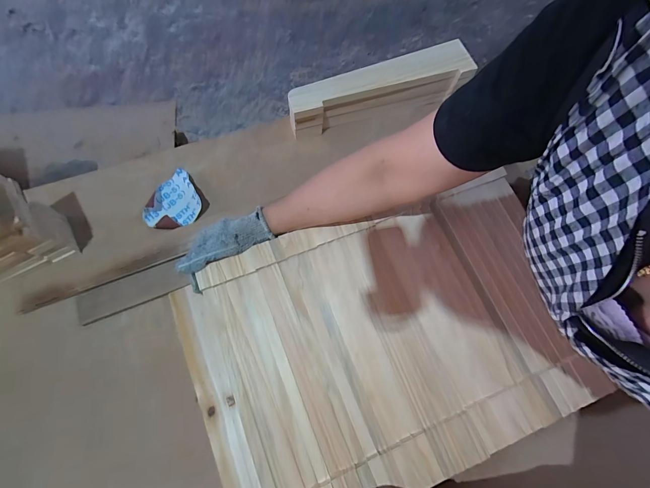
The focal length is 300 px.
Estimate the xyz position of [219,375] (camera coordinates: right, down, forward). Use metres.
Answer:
(-0.147, 0.184, 0.417)

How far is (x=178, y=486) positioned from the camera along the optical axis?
1.318ft

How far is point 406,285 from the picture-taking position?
16.36 inches

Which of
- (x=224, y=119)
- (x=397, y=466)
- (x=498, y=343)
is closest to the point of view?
(x=397, y=466)

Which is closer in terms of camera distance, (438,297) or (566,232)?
(566,232)

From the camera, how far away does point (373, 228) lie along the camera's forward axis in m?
0.432

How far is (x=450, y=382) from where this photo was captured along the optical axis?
387mm

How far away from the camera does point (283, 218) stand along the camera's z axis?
0.403m

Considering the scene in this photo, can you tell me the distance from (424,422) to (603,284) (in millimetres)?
257

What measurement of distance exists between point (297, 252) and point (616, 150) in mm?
328

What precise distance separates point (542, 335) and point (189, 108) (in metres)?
1.724

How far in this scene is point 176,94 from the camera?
5.058 feet

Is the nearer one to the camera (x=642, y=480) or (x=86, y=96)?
(x=642, y=480)

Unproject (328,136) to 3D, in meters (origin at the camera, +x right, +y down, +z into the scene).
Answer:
(0.007, -0.215, 0.595)

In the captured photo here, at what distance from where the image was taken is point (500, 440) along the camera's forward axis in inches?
14.04

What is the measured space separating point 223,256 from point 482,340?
366 mm

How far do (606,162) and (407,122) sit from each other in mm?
474

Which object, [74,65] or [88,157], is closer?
[88,157]

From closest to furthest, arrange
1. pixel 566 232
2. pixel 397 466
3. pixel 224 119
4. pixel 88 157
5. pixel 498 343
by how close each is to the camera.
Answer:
pixel 566 232 → pixel 397 466 → pixel 498 343 → pixel 88 157 → pixel 224 119

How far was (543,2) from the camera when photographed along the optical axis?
2.019 m

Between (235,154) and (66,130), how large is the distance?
0.764 meters

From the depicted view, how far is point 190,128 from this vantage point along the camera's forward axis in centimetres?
147.8

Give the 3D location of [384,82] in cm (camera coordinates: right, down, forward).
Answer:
(10.5, -28.3, 52.2)
